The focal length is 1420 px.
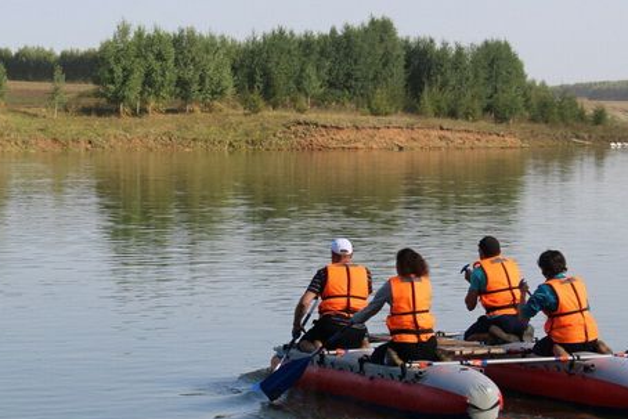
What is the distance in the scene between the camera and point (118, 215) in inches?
1865

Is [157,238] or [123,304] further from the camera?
[157,238]

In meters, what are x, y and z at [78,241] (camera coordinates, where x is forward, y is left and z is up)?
(39.17, 6.48, -0.88)

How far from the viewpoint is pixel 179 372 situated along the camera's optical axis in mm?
20942

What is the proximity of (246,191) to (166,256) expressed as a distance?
23888 mm

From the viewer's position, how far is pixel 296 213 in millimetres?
48151

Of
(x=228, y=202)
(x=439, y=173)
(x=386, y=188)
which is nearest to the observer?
(x=228, y=202)

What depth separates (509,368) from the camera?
18439mm

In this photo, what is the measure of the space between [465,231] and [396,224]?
10.0 ft

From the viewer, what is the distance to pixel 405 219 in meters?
46.0

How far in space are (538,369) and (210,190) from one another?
42712mm

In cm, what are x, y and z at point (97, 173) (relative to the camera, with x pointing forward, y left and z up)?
(7235, 1097, 182)

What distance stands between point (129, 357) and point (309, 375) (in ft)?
14.3

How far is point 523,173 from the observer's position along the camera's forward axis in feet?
251

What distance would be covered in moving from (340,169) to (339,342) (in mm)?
61220

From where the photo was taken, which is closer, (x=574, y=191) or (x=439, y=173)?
(x=574, y=191)

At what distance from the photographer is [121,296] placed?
2870cm

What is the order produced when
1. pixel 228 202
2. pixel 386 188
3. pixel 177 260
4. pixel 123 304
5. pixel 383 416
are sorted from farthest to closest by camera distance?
pixel 386 188 → pixel 228 202 → pixel 177 260 → pixel 123 304 → pixel 383 416

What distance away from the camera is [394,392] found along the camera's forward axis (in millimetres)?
17237

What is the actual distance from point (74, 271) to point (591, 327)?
56.6 feet

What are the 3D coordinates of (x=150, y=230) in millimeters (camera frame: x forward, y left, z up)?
(42206, 4853, -616)

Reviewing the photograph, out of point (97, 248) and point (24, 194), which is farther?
point (24, 194)

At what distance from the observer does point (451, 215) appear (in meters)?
47.8
